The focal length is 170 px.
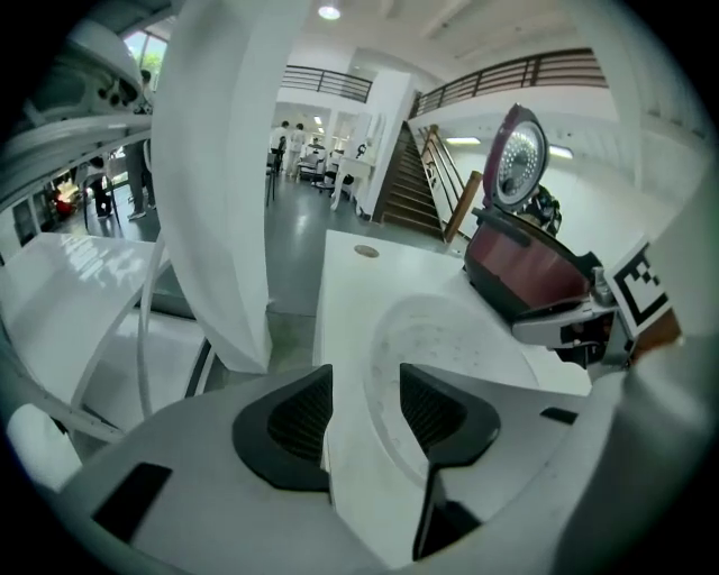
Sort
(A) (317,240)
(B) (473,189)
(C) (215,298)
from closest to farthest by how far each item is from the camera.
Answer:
(C) (215,298) < (A) (317,240) < (B) (473,189)

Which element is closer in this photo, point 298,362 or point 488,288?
point 488,288

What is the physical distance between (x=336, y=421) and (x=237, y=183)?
0.474 metres

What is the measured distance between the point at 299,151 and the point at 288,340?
476.4 cm

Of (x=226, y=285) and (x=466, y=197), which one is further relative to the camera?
(x=466, y=197)

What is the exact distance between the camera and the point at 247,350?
0.583 meters

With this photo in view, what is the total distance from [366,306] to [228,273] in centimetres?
38.1

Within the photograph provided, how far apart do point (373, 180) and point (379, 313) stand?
90.82 inches

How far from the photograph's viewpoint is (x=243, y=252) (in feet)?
1.345

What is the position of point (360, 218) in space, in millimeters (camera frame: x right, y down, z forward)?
(-68, -995, 2439)

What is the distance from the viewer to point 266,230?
156.8 centimetres

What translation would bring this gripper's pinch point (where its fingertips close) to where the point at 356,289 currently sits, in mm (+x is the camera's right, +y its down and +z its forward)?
(-21, -46, 163)

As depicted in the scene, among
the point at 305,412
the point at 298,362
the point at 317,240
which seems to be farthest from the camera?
the point at 317,240

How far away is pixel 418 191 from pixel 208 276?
11.563ft

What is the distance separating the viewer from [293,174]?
3.773 metres

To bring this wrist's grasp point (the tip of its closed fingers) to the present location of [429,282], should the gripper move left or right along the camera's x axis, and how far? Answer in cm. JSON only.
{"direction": "right", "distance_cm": 13.4}

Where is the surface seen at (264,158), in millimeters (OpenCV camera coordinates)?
(-298, -376, 392)

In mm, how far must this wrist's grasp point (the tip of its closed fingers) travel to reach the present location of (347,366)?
71

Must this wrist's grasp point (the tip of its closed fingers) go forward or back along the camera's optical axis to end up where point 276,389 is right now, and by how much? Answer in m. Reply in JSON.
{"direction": "back", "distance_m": 0.038}

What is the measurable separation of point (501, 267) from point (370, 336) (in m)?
0.297

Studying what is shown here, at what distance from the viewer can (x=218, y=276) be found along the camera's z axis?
366mm

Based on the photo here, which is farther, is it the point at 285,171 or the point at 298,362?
the point at 285,171

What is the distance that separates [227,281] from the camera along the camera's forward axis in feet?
1.252

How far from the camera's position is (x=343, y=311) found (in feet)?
0.750

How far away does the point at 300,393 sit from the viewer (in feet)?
0.243

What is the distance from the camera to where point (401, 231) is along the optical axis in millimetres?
2456

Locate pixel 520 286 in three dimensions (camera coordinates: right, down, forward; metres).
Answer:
(0.293, 0.005, 0.252)
